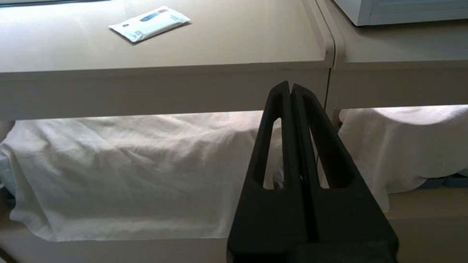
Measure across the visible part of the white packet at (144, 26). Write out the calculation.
True span ≈ 12.1 cm
Endpoints: (121, 35), (180, 12)
Span in pixels = √((180 − 121)² + (35 − 12)²) = 63 px
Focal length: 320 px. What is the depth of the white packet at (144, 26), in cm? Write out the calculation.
Distance from the camera = focal length × true span ÷ span in pixels = 320 × 12.1 ÷ 63 = 61.5 cm
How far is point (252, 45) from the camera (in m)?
0.538
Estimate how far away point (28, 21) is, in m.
0.637
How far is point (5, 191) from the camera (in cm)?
84.9
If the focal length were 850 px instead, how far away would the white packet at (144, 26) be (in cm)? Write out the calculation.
Distance from the camera = focal length × true span ÷ span in pixels = 850 × 12.1 ÷ 63 = 163.3 cm
